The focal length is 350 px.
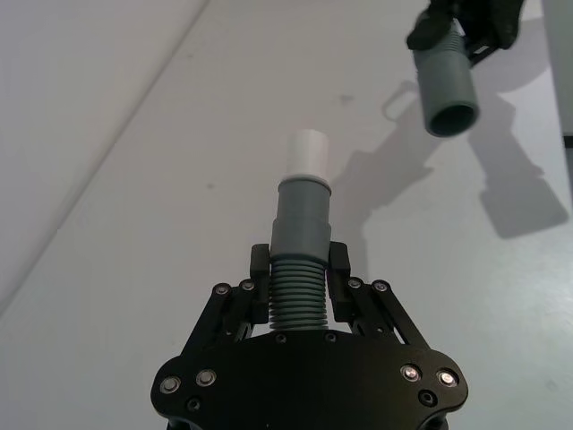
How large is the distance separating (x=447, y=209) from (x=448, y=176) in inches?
1.37

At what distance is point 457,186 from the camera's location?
1.049 feet

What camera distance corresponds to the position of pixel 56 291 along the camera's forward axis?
0.35m

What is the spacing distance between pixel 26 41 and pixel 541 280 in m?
0.51

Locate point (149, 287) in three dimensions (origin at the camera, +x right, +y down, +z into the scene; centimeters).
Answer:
(-13.2, 6.9, 34.1)

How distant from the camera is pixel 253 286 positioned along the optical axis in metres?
0.16

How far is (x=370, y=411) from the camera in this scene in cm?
9.5

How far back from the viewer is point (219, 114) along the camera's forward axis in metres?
0.46

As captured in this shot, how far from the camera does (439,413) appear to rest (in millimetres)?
97

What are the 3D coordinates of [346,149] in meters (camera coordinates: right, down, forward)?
(0.066, -0.072, 0.378)

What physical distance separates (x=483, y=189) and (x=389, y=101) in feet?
0.48

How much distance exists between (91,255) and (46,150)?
134 millimetres

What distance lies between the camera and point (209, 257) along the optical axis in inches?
13.77

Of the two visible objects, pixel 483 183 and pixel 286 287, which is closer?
pixel 286 287

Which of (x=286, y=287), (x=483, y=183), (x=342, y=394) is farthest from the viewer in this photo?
(x=483, y=183)

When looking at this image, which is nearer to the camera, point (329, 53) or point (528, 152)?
point (528, 152)

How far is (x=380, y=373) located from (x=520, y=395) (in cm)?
19.8

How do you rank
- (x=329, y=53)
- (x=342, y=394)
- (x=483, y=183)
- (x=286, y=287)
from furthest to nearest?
(x=329, y=53), (x=483, y=183), (x=286, y=287), (x=342, y=394)

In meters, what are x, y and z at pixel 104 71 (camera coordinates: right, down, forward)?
(-0.233, -0.187, 0.448)

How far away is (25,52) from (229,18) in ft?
1.07

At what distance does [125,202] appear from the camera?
0.40 metres

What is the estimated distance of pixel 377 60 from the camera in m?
0.44

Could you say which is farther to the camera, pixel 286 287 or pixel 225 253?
pixel 225 253
